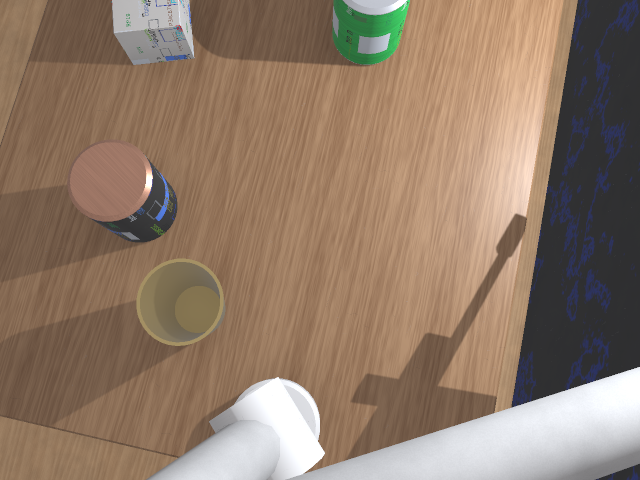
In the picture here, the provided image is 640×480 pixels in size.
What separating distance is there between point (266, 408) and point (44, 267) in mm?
309

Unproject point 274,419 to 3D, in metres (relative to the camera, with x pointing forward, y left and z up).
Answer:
(0.481, 0.034, -0.135)

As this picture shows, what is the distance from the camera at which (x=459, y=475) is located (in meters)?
0.325

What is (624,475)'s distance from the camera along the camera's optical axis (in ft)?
2.600

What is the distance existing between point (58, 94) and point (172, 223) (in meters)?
0.192

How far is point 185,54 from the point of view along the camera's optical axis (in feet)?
2.233

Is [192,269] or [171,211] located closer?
[192,269]

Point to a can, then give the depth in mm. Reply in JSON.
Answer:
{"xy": [122, 191], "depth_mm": 552}

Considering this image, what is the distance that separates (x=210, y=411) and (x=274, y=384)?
0.511 feet

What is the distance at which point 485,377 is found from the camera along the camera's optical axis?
0.631 m

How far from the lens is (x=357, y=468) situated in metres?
0.329

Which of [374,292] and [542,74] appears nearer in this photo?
[374,292]

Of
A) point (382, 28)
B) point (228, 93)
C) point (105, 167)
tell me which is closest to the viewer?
point (105, 167)

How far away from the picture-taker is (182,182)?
26.26 inches

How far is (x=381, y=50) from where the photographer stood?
2.163 feet

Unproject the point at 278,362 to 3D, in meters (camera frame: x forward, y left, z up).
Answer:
(0.634, 0.041, -0.121)

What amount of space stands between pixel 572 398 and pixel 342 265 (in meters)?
0.323

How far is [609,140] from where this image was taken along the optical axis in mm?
1082
